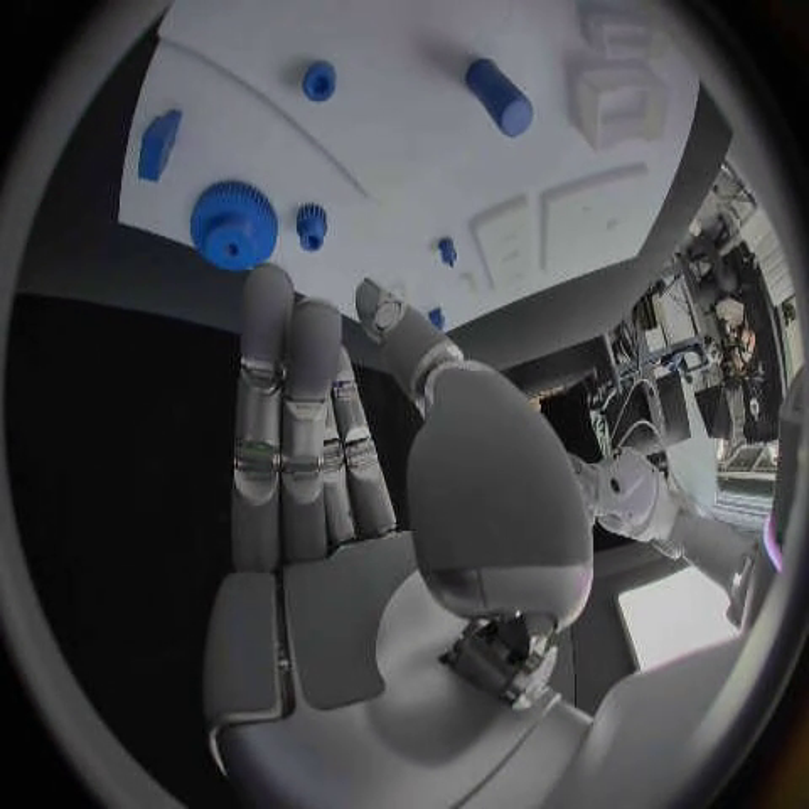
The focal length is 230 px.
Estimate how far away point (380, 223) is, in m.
0.149
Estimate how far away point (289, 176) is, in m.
0.099
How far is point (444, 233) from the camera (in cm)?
16.6
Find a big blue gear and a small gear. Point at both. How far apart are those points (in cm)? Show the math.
Big blue gear: at (235, 223), depth ~ 9.7 cm
Small gear: at (312, 223), depth ~ 11.8 cm
Offset in the image plane ~ 4.3 cm
Depth offset = 11.8 - 9.7 = 2.1 cm
Distance = sqrt(offset in the image plane**2 + depth offset**2) = sqrt(4.3**2 + 2.1**2) = 4.8 cm
